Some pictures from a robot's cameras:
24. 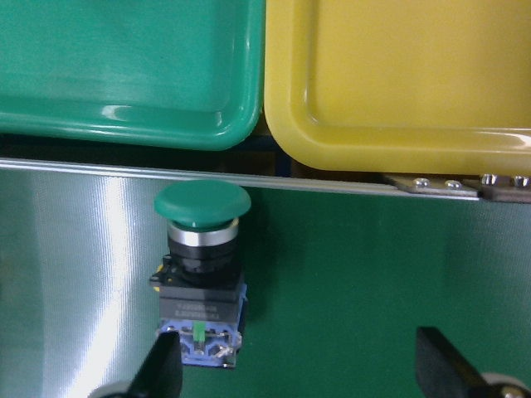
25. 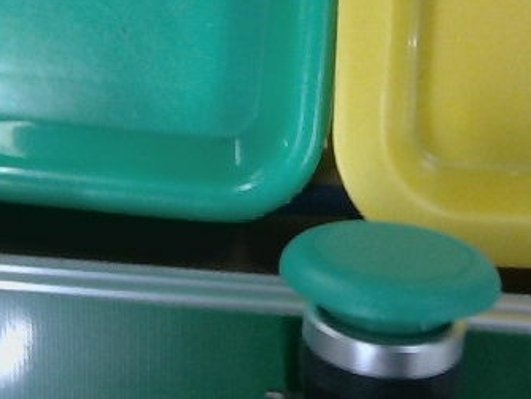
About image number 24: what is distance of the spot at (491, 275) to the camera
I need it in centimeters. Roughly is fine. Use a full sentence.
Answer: Measured from the camera, the spot at (491, 275) is 18 cm away.
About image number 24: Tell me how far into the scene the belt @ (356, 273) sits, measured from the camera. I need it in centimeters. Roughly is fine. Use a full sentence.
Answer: The distance from the camera to the belt @ (356, 273) comes out to 18 cm.
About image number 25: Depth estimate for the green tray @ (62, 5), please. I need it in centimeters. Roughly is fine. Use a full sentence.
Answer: Seen from the camera, the green tray @ (62, 5) lies at a depth of 22 cm.
